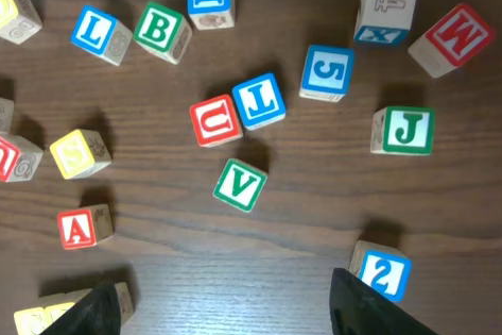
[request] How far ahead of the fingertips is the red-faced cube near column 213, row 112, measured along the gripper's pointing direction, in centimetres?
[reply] ~16.9 centimetres
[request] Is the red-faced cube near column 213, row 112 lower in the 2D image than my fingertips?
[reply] no
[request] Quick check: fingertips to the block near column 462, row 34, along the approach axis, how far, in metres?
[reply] ~0.160 metres
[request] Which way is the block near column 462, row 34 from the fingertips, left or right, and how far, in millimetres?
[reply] right 153 millimetres
